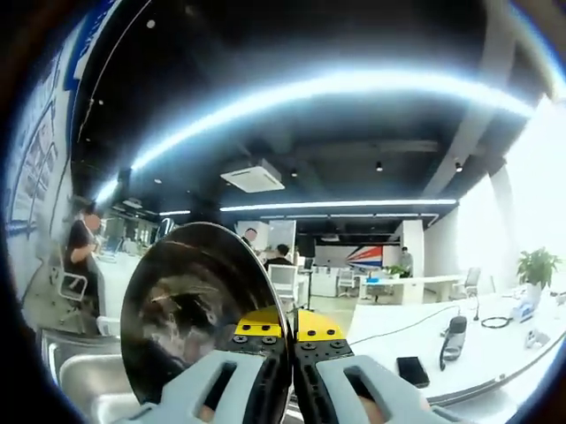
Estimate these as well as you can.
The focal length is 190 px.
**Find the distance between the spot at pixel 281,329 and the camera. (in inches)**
Maybe 3.1 inches.

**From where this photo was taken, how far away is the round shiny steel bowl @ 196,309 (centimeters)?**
The depth is 14.9 centimeters.

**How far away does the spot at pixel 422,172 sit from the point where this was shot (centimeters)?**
I'd estimate 295.0 centimeters.

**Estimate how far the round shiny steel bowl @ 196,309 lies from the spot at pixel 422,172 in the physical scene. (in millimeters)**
They're about 3951 millimeters apart.

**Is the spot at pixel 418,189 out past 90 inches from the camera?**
Yes.

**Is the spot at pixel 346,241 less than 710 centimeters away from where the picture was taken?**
Yes.

